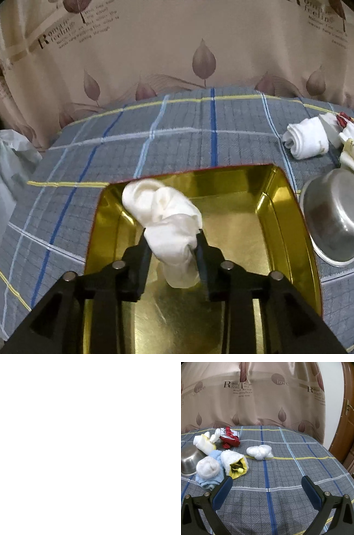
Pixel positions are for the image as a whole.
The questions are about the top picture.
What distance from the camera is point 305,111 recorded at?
25.0 cm

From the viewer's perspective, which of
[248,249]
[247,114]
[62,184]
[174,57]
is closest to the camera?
[248,249]

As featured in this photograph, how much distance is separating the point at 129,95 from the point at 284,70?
0.38m

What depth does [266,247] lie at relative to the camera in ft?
0.43

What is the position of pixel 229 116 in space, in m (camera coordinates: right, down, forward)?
(0.093, -0.108, 0.271)

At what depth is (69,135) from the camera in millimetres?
357

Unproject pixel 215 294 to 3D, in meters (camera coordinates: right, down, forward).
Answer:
(0.018, 0.053, 0.061)

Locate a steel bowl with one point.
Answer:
(339, 215)

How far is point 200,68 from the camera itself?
1.008 ft

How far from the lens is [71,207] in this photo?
20.7 centimetres

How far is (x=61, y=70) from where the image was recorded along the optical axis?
0.974ft

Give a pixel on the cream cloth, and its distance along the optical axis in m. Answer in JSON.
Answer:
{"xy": [164, 215], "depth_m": 0.116}

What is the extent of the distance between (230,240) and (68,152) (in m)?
0.35

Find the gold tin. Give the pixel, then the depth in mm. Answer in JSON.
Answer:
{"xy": [265, 234], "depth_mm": 140}

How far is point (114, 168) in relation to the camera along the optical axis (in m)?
0.24

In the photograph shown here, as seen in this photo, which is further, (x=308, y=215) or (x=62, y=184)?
(x=62, y=184)

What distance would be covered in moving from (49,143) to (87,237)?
1.341 feet

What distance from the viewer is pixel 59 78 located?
1.036ft

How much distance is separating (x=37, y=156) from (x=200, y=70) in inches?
28.72

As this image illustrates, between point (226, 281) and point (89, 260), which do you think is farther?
point (89, 260)
